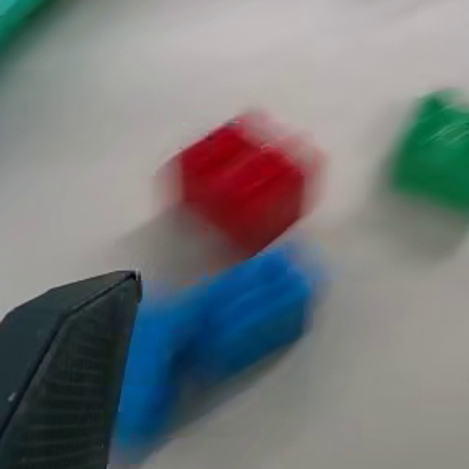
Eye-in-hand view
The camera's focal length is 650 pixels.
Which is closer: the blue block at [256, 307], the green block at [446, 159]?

the blue block

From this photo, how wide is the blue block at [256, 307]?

~3.5 centimetres

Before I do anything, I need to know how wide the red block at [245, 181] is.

~3.8 centimetres

